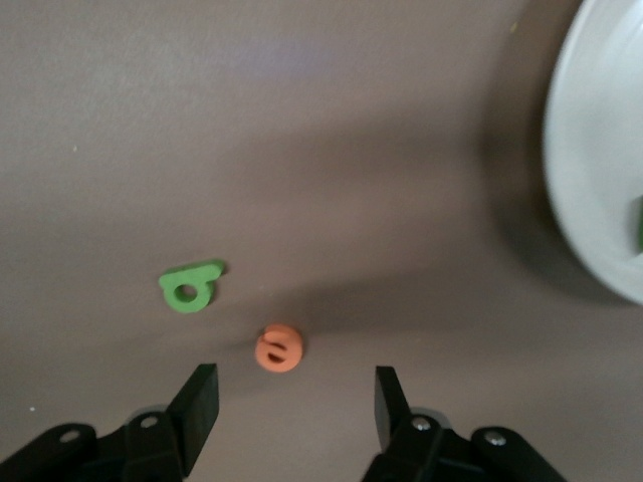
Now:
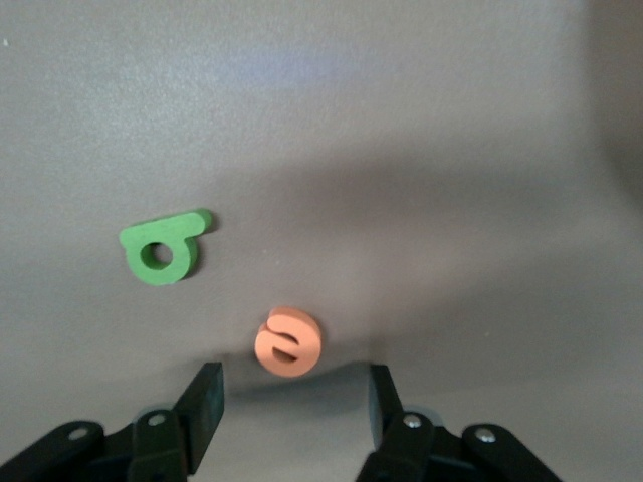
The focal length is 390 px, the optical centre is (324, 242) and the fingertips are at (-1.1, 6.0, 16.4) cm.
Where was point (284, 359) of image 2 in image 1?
[276, 361]
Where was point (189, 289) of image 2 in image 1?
[208, 314]
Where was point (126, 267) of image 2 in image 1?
[163, 302]
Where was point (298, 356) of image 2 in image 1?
[286, 358]
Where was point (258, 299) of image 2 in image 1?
[257, 319]
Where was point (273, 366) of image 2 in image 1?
[268, 365]
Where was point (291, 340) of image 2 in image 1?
[281, 347]
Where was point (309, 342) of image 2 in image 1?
[294, 348]
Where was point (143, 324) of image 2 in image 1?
[174, 339]
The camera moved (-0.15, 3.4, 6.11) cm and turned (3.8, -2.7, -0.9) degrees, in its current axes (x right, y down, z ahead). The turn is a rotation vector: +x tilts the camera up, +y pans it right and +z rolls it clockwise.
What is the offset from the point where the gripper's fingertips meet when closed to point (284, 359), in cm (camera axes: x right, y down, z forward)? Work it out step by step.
In image 1: (276, 361)
Lens distortion: small
Without the rotation = (276, 361) rotated by (-3.8, 2.7, 0.9) degrees = (292, 389)
Shift in y = 389 - 359 = 30 px
Pixels from centre = 389 - 242 = 147 px
Depth = (focal length × move down - pixels from centre × move ahead) / shift = (390 × 3.4 - 147 × 6.11) / 30 = (1326 - 898.17) / 30 = 427.83 / 30 = 14.3 cm
Right of the camera = (x - centre x) × depth / focal length = (284 - 324) × 14.3 / 390 = -1.5 cm
Down from the camera = (y - centre y) × depth / focal length = (359 - 242) × 14.3 / 390 = 4.3 cm
Offset = (right, down, depth) - fingertips = (-1.5, 4.3, 14.3) - (-1.1, 6.0, 16.4) = (-0.4, -1.7, -2.1) cm
Is that point where the fingertips would close? no
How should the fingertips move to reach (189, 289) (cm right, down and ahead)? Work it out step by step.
In image 1: (208, 314)
Lens distortion: small
Without the rotation = (208, 314) rotated by (-3.8, 2.7, 0.9) degrees = (225, 338)
Shift in y = 338 - 289 = 49 px
Pixels from centre = 338 - 242 = 96 px
Depth = (focal length × move down - pixels from centre × move ahead) / shift = (390 × 3.4 - 96 × 6.11) / 49 = (1326 - 586.56) / 49 = 739.44 / 49 = 15.1 cm
Right of the camera = (x - centre x) × depth / focal length = (189 - 324) × 15.1 / 390 = -5.2 cm
Down from the camera = (y - centre y) × depth / focal length = (289 - 242) × 15.1 / 390 = 1.8 cm
Offset = (right, down, depth) - fingertips = (-5.2, 1.8, 15.1) - (-1.1, 6.0, 16.4) = (-4.1, -4.2, -1.3) cm
Is that point where the fingertips would close? no
